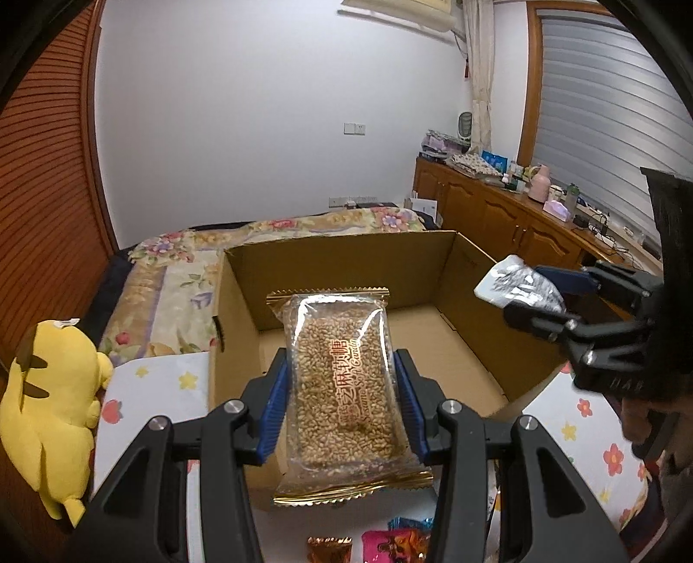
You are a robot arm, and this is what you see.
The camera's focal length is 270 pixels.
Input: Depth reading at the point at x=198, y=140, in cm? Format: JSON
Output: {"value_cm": 139}
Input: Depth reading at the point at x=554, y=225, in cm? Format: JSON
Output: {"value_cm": 101}
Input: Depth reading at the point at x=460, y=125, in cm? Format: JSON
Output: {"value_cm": 186}
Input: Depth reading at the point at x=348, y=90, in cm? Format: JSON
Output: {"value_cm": 152}
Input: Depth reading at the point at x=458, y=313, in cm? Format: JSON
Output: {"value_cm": 35}
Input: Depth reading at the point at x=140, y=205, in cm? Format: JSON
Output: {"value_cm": 146}
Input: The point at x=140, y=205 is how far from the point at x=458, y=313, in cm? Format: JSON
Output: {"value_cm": 210}
